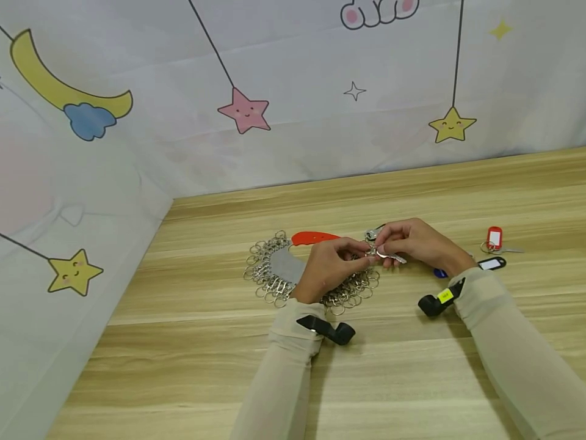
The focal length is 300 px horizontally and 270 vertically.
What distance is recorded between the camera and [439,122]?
22.37 inches

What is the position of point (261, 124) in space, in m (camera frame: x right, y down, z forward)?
(-0.063, -0.214, 0.622)

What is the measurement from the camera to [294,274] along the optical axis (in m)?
0.55

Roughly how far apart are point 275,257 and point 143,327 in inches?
10.23

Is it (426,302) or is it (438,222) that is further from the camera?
(438,222)

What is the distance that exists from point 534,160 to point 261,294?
2.068ft

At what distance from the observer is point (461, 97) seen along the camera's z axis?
0.52m

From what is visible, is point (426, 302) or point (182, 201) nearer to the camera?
point (426, 302)

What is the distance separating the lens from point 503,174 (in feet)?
1.85

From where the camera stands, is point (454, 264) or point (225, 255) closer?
point (454, 264)

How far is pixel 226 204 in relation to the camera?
2.429 feet

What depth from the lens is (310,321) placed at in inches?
16.04

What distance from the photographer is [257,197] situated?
0.73 metres

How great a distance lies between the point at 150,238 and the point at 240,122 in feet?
1.15

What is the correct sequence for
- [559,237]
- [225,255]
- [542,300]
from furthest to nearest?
1. [225,255]
2. [559,237]
3. [542,300]

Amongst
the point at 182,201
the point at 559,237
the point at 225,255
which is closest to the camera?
the point at 559,237

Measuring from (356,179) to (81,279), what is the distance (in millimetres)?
558

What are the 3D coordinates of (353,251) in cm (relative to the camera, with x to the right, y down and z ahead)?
(10.6, 6.2, 51.6)

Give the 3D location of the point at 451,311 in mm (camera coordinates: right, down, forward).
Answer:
(237, 153, 422)

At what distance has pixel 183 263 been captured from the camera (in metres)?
0.64

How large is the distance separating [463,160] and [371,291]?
411 millimetres

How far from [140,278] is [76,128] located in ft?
1.07

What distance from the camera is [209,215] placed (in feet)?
2.41
